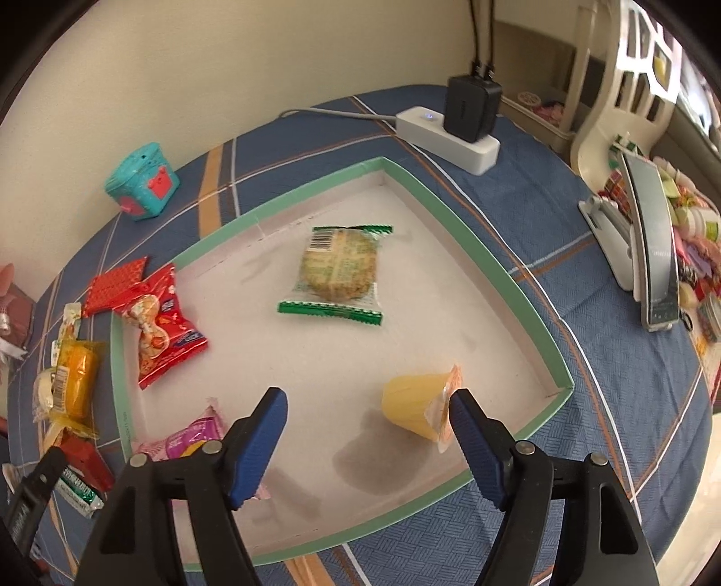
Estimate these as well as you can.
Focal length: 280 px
Can you tell how much farther the camera is from point x=207, y=284 than from point x=453, y=370, in centimeters? No need to be exact. by 7 centimeters
Depth estimate for the tray at pixel x=514, y=289, please. Answer in centimeters. No need to be exact. It's 15 centimeters away.
I need to know if point x=338, y=518 is closer than 6 centimeters to the camera. no
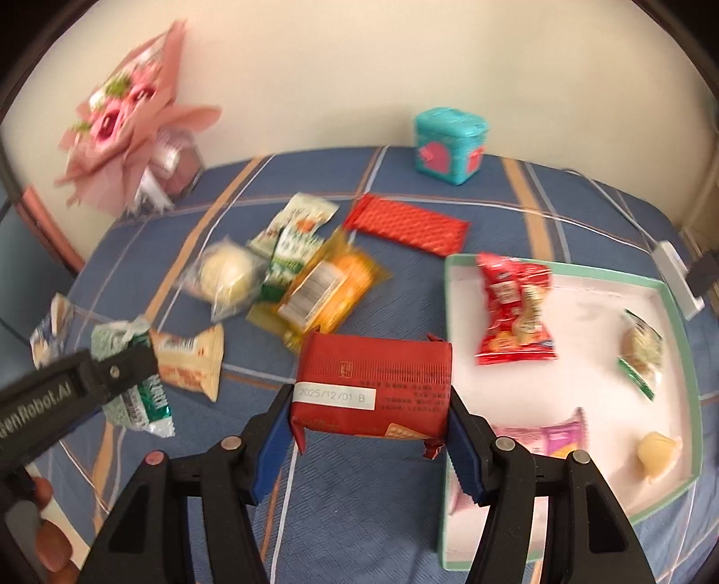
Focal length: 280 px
Can you tell how much farther the camera is from point x=476, y=312 than from point x=390, y=411, in centimeters? No need to be exact. by 12 centimeters
Depth estimate for point x=419, y=523, please. Answer in centimeters. No need to be exact. It's 14 centimeters away.
I need to know if the red packet at pixel x=372, y=391 is closer than 4 centimeters to the camera. no
